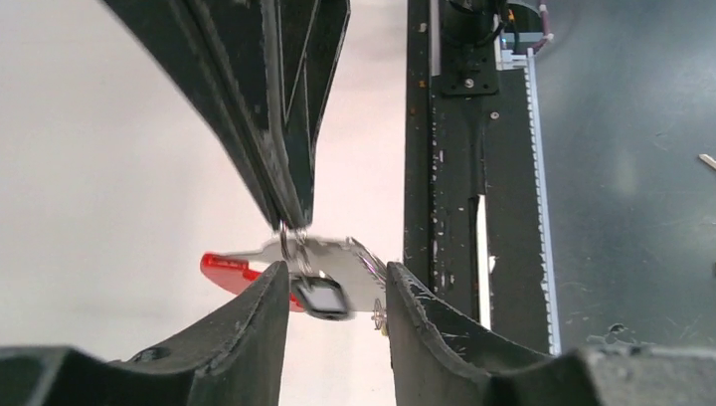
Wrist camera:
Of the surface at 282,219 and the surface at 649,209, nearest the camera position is the surface at 282,219.
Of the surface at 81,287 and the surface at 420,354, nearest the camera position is the surface at 420,354.
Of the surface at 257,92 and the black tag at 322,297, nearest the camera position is the surface at 257,92.
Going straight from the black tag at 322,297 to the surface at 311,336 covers 13.4 in.
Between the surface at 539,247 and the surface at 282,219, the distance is 16.2 in.
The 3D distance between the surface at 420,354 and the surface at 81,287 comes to 22.6 in.
